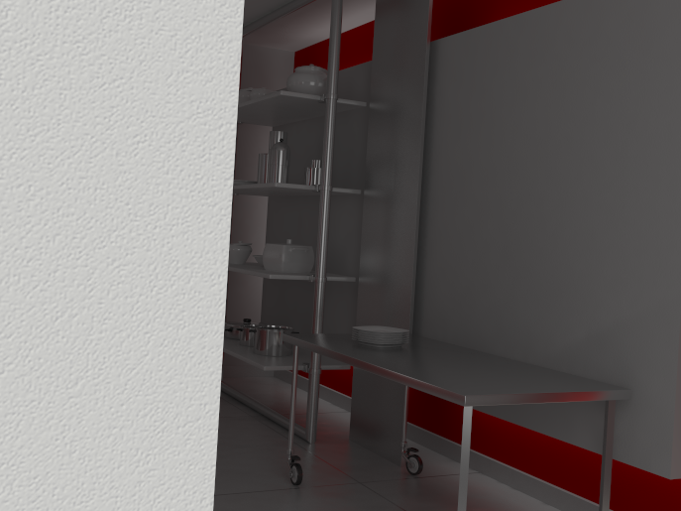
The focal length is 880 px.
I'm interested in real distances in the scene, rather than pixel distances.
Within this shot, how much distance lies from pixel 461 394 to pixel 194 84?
7.17 feet

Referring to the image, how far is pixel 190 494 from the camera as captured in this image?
80 centimetres

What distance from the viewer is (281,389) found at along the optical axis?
6.51m

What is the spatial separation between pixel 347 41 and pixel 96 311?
5.62 m

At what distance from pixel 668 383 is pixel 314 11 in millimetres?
3589

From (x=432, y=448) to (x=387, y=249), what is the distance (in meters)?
1.15

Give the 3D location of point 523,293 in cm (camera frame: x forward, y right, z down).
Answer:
(377, 79, 16)

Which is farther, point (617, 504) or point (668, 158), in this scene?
point (617, 504)

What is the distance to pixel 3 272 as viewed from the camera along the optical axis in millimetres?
726

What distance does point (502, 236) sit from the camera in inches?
155

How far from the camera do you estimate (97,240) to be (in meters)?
0.76

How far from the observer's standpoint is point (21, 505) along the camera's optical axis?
0.74m

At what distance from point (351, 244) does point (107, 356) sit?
4.53 m

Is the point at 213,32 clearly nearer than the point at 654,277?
Yes

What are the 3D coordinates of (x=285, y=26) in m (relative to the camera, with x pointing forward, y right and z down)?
(6.16, -0.38, -1.61)

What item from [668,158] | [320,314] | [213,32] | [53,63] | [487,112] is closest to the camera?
[53,63]

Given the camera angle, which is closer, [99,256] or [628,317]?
[99,256]

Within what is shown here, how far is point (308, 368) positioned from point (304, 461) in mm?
578

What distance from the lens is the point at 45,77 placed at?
0.73 meters

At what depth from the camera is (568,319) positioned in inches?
138

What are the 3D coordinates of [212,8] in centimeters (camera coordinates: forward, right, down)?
(79, -11, -22)

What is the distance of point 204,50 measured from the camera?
79 centimetres

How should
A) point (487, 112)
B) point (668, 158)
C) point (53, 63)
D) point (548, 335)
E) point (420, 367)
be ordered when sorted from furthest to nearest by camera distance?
point (487, 112) → point (548, 335) → point (420, 367) → point (668, 158) → point (53, 63)
